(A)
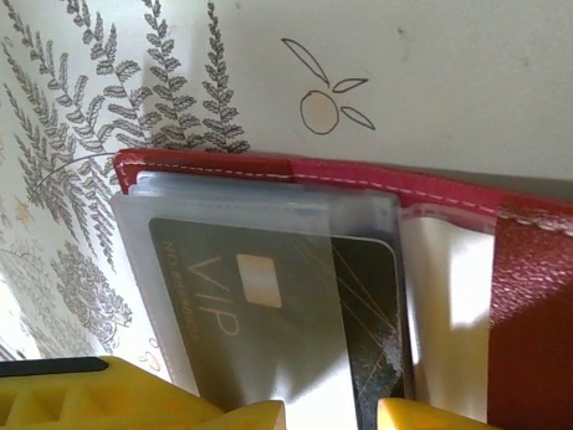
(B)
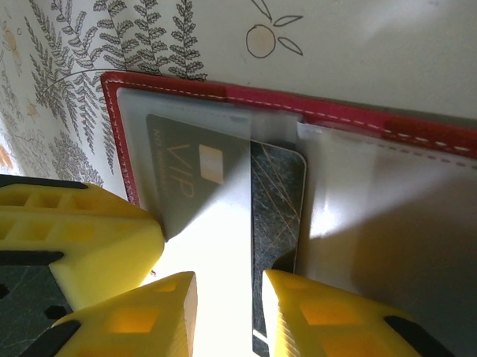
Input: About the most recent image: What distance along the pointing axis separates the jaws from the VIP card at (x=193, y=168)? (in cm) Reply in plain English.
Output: Ignoring sideways offset, the VIP card at (x=193, y=168) is ahead of the fingertips along the approach axis by 1.9cm.
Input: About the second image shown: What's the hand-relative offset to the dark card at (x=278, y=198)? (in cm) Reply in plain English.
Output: The TCP reaches the dark card at (x=278, y=198) after a tool-frame translation of 1.2cm right, 3.0cm up and 0.1cm forward.
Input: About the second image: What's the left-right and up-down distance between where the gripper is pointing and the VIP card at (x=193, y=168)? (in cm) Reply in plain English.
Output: In the plane perpendicular to the gripper's axis, the tool must move to align with the VIP card at (x=193, y=168) by 1.2cm left and 3.0cm up.
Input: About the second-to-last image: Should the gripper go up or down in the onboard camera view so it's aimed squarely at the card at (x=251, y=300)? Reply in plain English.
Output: In my own camera frame, to point at the card at (x=251, y=300) I have to go up.
